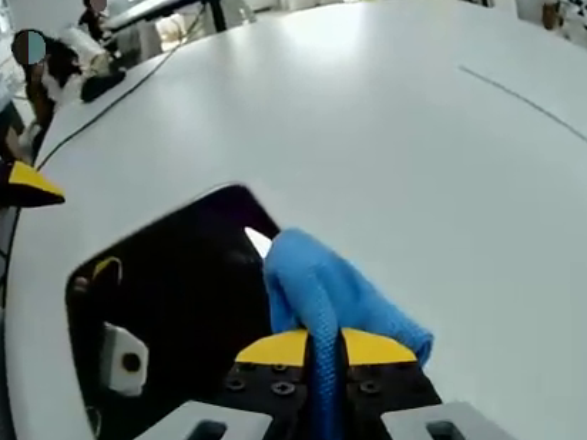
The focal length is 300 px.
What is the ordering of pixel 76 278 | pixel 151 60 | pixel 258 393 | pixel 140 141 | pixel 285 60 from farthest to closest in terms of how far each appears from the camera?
pixel 151 60
pixel 285 60
pixel 140 141
pixel 76 278
pixel 258 393

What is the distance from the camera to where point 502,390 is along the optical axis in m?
0.102

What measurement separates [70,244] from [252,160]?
0.176 metres

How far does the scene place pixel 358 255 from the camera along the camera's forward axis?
16.7cm

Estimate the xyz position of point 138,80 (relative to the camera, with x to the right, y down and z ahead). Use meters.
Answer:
(-0.272, -0.234, 0.430)

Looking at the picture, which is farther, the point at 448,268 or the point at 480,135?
the point at 480,135

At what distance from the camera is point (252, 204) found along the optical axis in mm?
198

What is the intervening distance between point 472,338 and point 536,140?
0.688ft

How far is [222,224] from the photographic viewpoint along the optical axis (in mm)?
191

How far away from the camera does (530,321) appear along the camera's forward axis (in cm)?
12.0

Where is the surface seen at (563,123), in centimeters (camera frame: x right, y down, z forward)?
(29.9, -10.2, 22.0)

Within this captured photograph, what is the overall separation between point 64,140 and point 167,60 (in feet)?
0.821

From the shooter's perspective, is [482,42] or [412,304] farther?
[482,42]

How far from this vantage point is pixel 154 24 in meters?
1.879

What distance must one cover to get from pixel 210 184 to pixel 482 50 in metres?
0.455

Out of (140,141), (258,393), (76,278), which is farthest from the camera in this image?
(140,141)

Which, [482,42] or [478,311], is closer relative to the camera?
[478,311]

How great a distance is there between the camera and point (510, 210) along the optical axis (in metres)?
0.168

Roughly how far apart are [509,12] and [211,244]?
200.2cm

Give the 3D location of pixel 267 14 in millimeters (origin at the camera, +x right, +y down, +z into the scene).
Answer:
(-432, -2970, 3634)

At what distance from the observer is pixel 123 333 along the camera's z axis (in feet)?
0.485

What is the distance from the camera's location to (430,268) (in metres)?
0.154

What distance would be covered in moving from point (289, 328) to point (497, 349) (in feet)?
0.348
